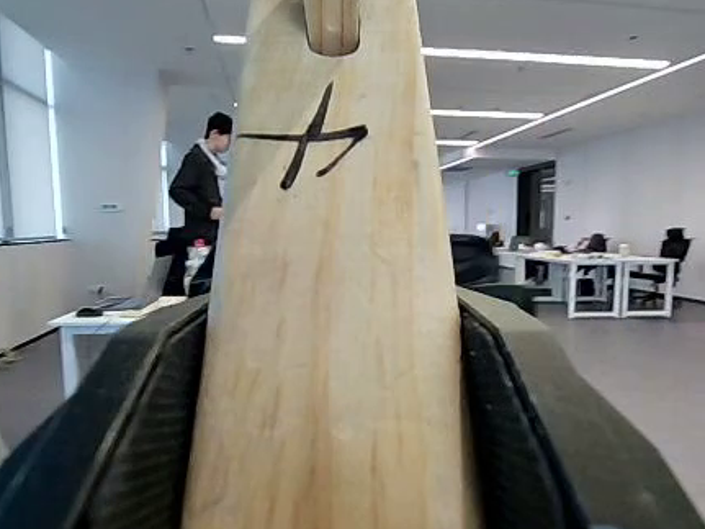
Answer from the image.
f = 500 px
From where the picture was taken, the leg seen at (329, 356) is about 7.4 centimeters away.
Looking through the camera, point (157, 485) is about 6.1 centimeters away.
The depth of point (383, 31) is 10.2 centimeters.
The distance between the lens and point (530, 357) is 6.7 centimeters.
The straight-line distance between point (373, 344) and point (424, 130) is 4.3 centimeters.
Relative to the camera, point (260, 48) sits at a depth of 10.0 centimeters.
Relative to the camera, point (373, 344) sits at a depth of 7.5 centimeters.
